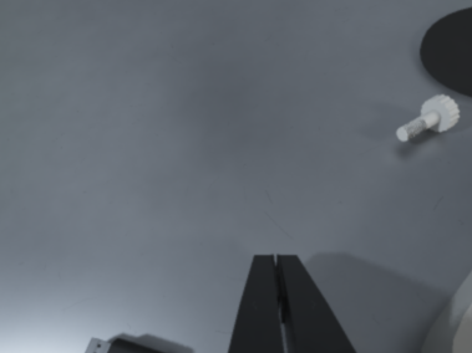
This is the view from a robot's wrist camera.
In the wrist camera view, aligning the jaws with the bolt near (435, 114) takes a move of 88 mm right and 57 mm up.
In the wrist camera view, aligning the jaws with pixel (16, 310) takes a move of 137 mm left and 39 mm down.
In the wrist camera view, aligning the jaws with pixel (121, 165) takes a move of 97 mm left and 20 mm up.
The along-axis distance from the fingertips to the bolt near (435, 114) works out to 57 mm.
